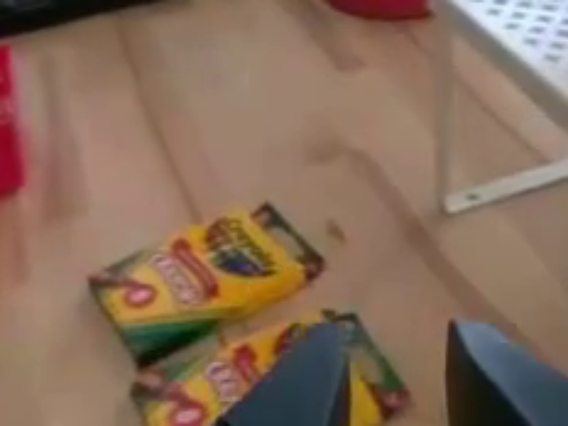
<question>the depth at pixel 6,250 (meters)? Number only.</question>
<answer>0.483</answer>
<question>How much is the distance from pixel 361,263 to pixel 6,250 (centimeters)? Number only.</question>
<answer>21.1</answer>
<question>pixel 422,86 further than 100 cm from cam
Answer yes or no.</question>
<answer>No</answer>
